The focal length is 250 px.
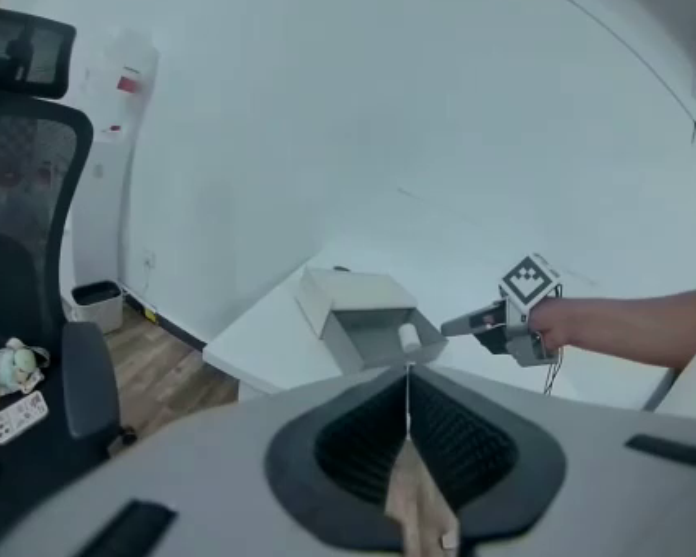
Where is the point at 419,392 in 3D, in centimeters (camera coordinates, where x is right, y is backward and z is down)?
(2.9, -10.0, 5.0)

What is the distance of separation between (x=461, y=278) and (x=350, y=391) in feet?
2.72

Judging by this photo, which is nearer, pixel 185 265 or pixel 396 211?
pixel 396 211

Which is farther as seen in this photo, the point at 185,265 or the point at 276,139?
the point at 185,265

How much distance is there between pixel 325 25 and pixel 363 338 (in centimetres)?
100.7

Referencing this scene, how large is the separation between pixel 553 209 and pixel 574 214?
0.10m

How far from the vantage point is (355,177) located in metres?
0.78

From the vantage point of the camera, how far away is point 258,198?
86.0 centimetres

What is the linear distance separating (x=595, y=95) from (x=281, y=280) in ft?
4.66

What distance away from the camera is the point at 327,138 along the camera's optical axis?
2.458ft

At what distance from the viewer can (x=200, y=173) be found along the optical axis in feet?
2.86

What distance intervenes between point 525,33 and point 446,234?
0.82 m

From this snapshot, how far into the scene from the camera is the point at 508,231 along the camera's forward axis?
2.381ft

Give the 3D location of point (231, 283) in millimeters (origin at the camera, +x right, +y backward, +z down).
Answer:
(-472, -994, 25)

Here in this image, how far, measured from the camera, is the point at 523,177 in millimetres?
654

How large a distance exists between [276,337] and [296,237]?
514 mm

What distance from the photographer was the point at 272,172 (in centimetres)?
82.2

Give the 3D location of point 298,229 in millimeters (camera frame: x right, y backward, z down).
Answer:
(-178, -870, -170)

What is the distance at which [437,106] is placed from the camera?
0.64 metres

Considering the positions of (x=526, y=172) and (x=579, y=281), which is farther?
(x=579, y=281)

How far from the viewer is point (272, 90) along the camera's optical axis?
728 millimetres
